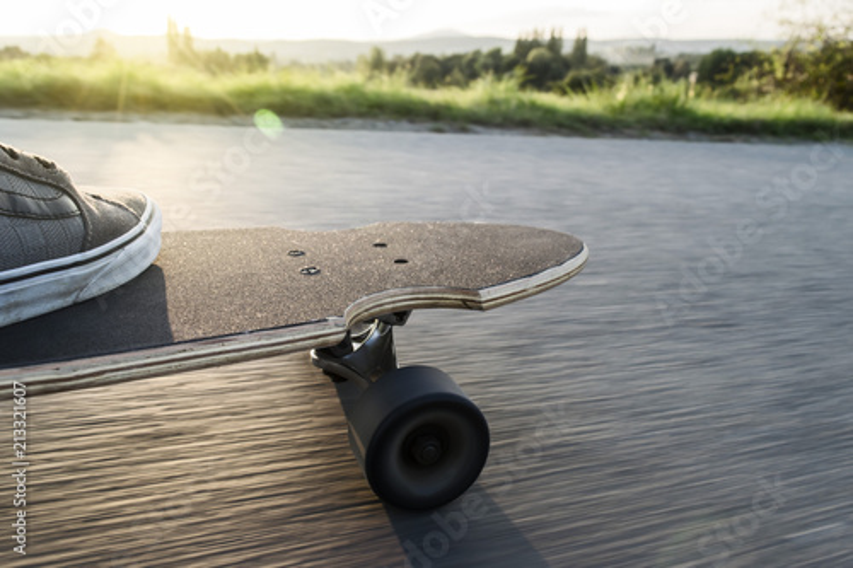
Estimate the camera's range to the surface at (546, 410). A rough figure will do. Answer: 66 centimeters
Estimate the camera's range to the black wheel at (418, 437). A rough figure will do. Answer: 54 centimeters
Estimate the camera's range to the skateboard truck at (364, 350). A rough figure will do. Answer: 61 centimeters
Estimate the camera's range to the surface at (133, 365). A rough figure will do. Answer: 50 centimeters
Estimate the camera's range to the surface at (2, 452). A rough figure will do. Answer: 58 centimeters
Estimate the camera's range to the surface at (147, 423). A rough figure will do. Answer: 62 centimeters
